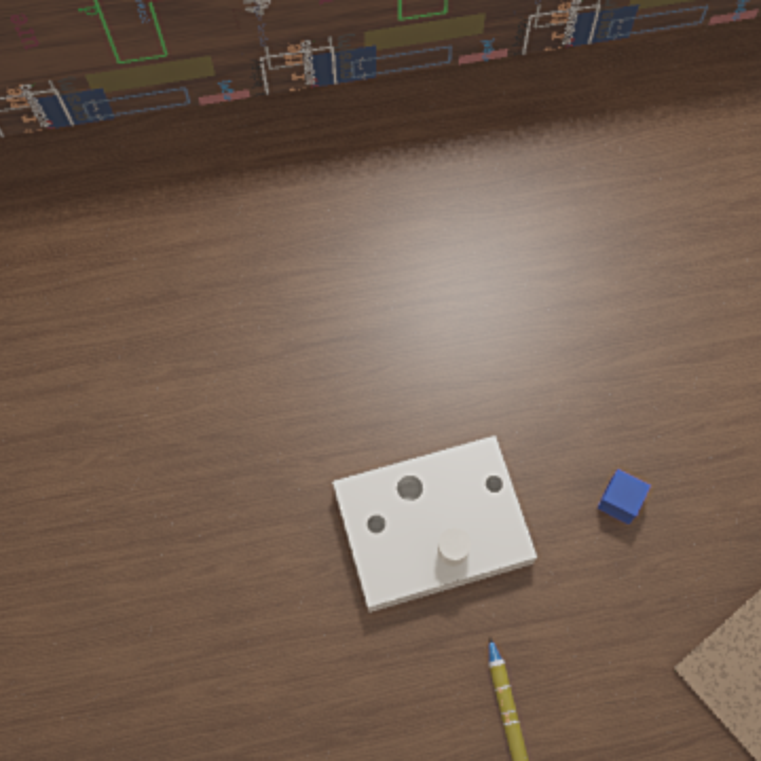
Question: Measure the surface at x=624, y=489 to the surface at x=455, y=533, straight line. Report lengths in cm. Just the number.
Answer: 18.1

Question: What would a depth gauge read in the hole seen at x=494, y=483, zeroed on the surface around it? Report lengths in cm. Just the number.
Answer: 2.4

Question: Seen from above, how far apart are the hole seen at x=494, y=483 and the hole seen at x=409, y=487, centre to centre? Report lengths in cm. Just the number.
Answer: 8.5

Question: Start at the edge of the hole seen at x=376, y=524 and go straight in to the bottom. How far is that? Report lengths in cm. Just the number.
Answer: 2.4

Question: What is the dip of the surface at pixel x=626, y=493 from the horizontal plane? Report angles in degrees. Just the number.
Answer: 0

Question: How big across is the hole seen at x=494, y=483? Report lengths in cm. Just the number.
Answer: 1.8

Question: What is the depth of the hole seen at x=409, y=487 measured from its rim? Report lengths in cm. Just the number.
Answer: 2.8

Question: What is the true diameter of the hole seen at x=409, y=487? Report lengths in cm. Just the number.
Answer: 2.7

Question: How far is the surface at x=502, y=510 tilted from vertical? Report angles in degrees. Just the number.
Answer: 90

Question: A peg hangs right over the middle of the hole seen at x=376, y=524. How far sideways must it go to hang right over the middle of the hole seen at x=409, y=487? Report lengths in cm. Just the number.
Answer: 5.0

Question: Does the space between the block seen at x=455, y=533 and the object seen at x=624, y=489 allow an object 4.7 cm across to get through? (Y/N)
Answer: Y

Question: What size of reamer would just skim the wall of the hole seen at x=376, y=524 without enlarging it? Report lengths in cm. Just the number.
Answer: 1.9

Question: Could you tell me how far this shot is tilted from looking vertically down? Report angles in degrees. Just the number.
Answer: 21

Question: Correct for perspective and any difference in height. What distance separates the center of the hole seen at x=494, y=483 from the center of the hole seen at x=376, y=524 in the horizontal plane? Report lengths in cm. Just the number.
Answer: 12.5

